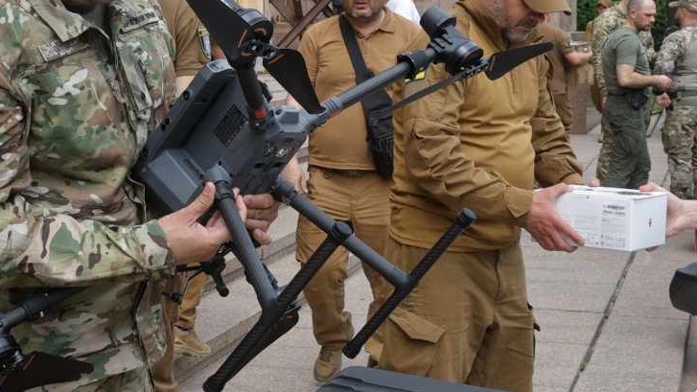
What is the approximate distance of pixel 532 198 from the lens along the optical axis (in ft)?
11.3

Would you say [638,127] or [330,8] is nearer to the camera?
[638,127]

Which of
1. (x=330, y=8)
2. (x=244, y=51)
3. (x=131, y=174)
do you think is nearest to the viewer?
(x=244, y=51)

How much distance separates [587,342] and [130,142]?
4462mm

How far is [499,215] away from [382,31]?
260 cm

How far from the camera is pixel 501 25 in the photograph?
359cm

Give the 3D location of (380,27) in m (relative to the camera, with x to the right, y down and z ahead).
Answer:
(0.17, -0.91, 5.80)

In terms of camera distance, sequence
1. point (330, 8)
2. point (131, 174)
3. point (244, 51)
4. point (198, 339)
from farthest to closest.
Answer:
point (330, 8) → point (198, 339) → point (131, 174) → point (244, 51)

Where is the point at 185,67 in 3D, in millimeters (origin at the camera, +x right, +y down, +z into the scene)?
(-664, -525, 4420)

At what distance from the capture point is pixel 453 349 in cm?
358

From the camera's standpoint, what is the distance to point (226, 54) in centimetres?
192

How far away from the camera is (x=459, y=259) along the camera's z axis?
3586 mm

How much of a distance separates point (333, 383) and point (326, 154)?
9.50 feet

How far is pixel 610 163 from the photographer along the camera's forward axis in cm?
986

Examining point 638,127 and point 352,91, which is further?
point 638,127

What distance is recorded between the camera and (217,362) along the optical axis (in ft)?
19.3

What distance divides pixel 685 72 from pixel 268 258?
4.48 meters

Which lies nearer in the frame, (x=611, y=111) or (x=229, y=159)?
(x=229, y=159)

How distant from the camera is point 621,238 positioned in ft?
10.9

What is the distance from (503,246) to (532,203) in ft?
0.88

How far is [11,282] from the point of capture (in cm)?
206

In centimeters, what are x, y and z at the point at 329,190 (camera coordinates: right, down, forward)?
(-10, -3, 564)

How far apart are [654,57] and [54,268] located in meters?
11.1
